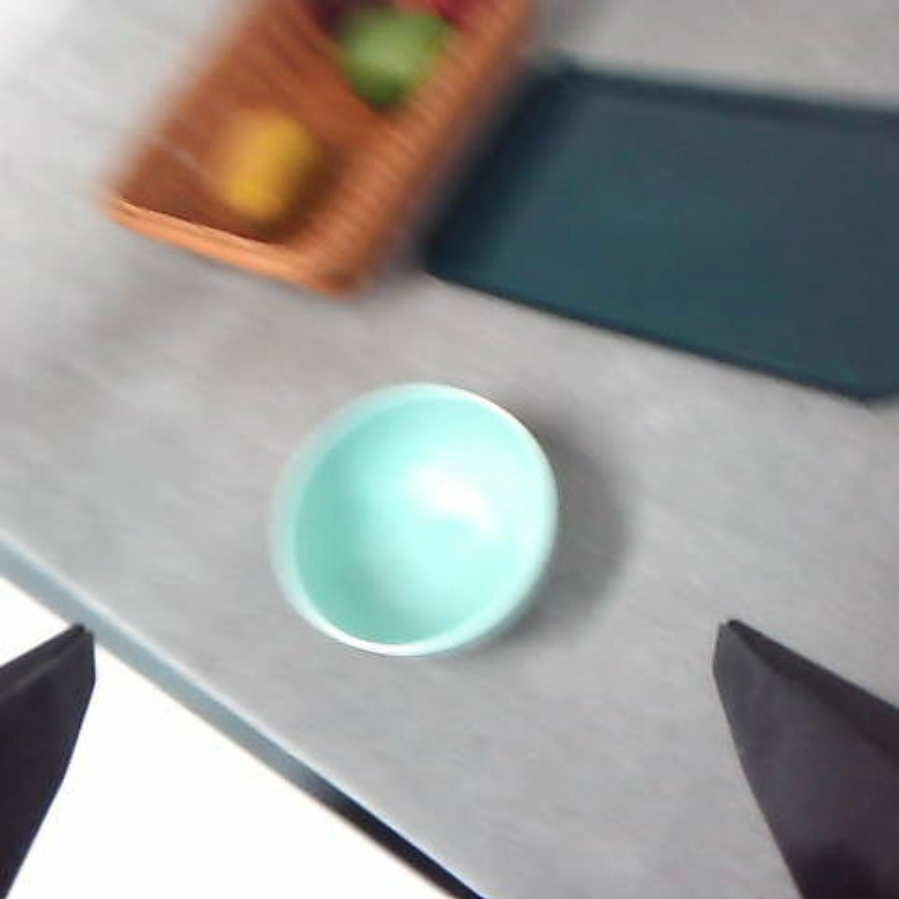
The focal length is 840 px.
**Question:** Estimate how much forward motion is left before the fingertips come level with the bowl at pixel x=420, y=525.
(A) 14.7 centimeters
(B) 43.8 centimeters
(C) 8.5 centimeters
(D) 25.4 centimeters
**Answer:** (D)

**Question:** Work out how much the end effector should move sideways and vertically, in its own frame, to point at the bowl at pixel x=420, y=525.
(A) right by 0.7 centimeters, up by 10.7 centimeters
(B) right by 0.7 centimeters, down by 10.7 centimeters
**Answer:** (B)

